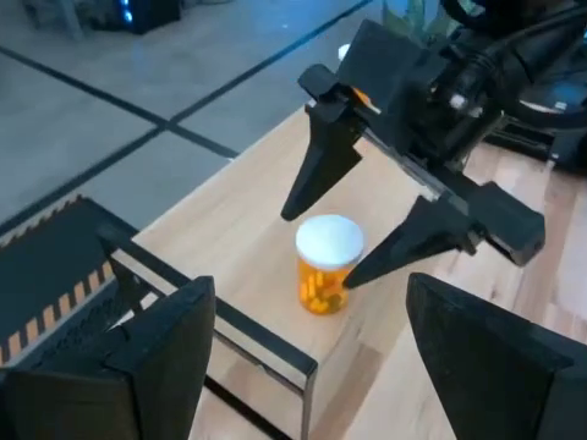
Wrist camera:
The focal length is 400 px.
From the look of it, the surface at <515, 67> is twenty-two centimetres from the camera.
Between the surface at <59, 73> and the surface at <461, 341>, the more distant from the lens is the surface at <59, 73>.
A string stretched from the surface at <59, 73> to the surface at <515, 67> would measure three hundred ten centimetres.
